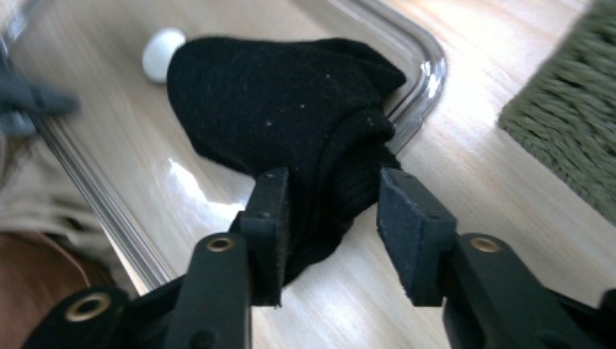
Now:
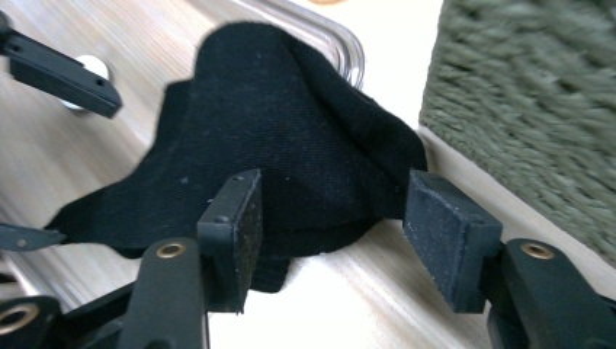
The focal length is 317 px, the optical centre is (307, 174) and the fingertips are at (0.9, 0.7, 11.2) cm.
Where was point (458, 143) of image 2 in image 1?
[539, 150]
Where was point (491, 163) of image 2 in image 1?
[574, 175]
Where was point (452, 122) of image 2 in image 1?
[538, 131]
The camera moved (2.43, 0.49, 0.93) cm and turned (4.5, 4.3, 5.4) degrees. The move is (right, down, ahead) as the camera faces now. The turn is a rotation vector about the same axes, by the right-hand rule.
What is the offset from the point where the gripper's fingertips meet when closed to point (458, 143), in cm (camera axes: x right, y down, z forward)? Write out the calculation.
Match in image 1: (539, 150)
Lens distortion: small
Corrected for the turn = (539, 150) rotated by (-4.5, -4.3, -5.4) degrees = (501, 156)
Parallax in x = 501 - 458 = 43 px
Pixels from centre = 501 - 307 = 194 px
Depth = (focal length * move right - pixels from centre * move ahead) / parallax = (317 * 2.43 - 194 * 0.93) / 43 = (770.31 - 180.42) / 43 = 589.89 / 43 = 13.7 cm
Right of the camera = (x - centre x) * depth / focal length = (458 - 307) * 13.7 / 317 = 6.5 cm
Down from the camera = (y - centre y) * depth / focal length = (143 - 174) * 13.7 / 317 = -1.3 cm
Offset = (right, down, depth) - fingertips = (6.5, -1.3, 13.7) - (0.9, 0.7, 11.2) = (5.6, -2.0, 2.5) cm
Is that point where the fingertips would close? no
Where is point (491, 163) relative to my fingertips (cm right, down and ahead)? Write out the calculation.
Match in image 1: (574, 175)
Lens distortion: small
Corrected for the turn = (574, 175) rotated by (-4.5, -4.3, -5.4) degrees = (536, 176)
Parallax in x = 536 - 491 = 45 px
Pixels from centre = 536 - 307 = 229 px
Depth = (focal length * move right - pixels from centre * move ahead) / parallax = (317 * 2.43 - 229 * 0.93) / 45 = (770.31 - 212.97) / 45 = 557.34 / 45 = 12.4 cm
Right of the camera = (x - centre x) * depth / focal length = (491 - 307) * 12.4 / 317 = 7.2 cm
Down from the camera = (y - centre y) * depth / focal length = (163 - 174) * 12.4 / 317 = -0.4 cm
Offset = (right, down, depth) - fingertips = (7.2, -0.4, 12.4) - (0.9, 0.7, 11.2) = (6.3, -1.1, 1.2) cm
Is that point where the fingertips would close? no
